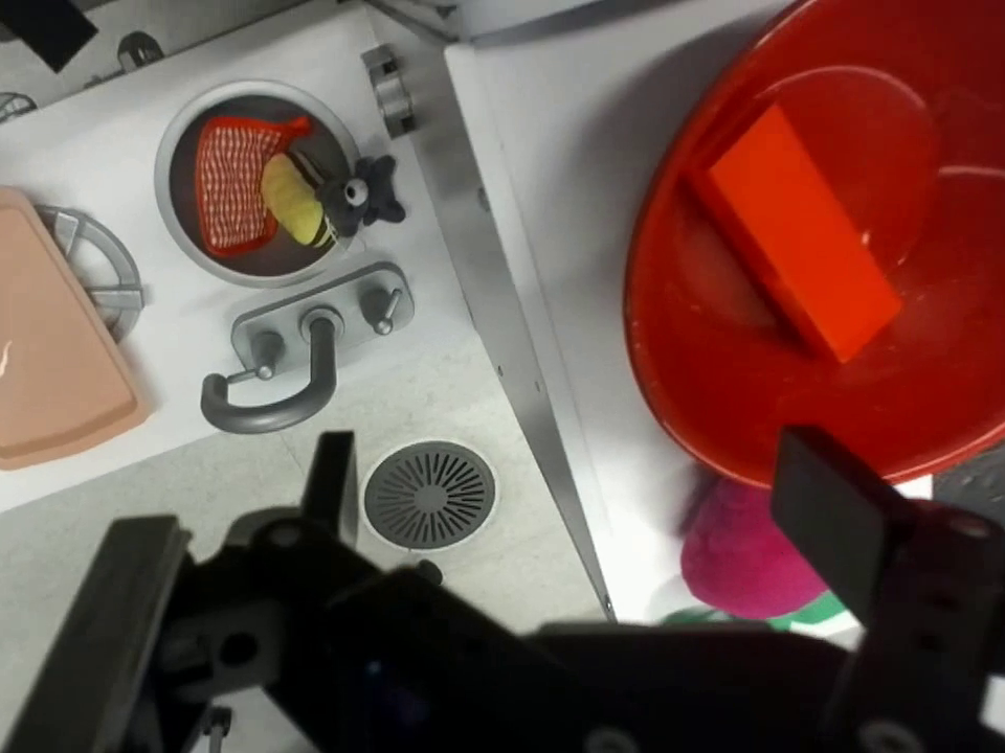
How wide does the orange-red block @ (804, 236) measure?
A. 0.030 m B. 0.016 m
A
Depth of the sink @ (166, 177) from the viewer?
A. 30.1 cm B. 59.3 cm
B
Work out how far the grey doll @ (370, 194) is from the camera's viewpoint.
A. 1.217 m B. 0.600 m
B
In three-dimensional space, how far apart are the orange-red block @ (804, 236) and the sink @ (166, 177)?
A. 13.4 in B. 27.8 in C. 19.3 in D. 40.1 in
C
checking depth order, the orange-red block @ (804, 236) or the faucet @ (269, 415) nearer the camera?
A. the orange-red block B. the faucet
A
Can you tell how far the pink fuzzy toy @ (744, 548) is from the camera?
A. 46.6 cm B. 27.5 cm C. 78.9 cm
B
